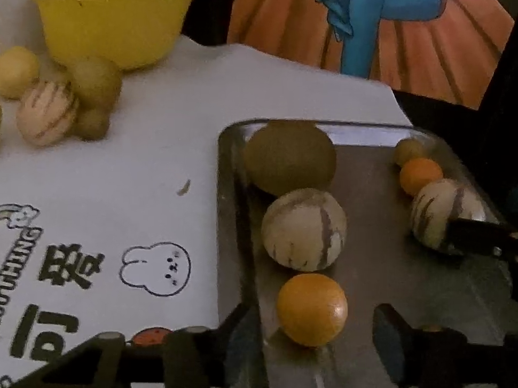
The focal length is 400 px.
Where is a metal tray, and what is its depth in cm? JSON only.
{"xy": [230, 220], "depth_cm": 23.1}
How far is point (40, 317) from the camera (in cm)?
15.6
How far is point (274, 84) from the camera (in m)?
0.444
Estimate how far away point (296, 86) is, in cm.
45.3
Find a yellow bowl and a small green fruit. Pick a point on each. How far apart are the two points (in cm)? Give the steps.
Yellow bowl: pixel (113, 28), depth ≈ 32.6 cm
Small green fruit: pixel (409, 151), depth ≈ 31.3 cm
Difference across the image ≈ 30.9 cm
Depth difference = 32.6 − 31.3 = 1.3 cm
Distance = √(difference across the image² + depth difference²) = √(30.9² + 1.3²) = 30.9 cm
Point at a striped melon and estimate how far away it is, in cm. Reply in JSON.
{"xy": [304, 229], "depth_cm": 20.4}
